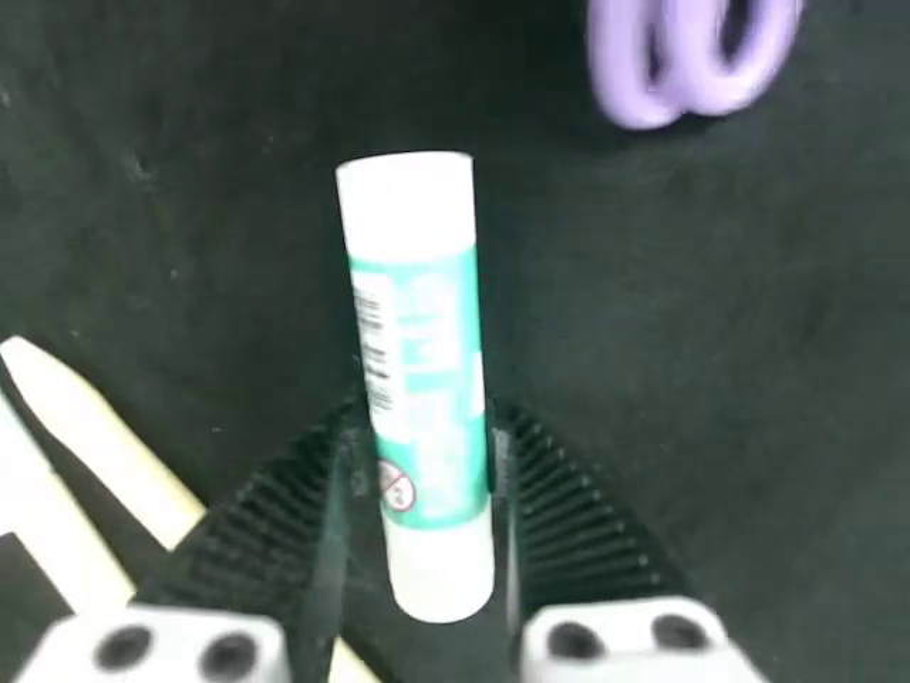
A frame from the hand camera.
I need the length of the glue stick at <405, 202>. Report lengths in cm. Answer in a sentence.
The overall length of the glue stick at <405, 202> works out to 9.1 centimeters.
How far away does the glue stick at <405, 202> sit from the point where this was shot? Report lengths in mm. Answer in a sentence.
Looking through the camera, the glue stick at <405, 202> is about 107 millimeters away.
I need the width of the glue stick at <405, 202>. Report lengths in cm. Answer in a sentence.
A gripper closing on the glue stick at <405, 202> needs an opening of about 2.1 centimeters.
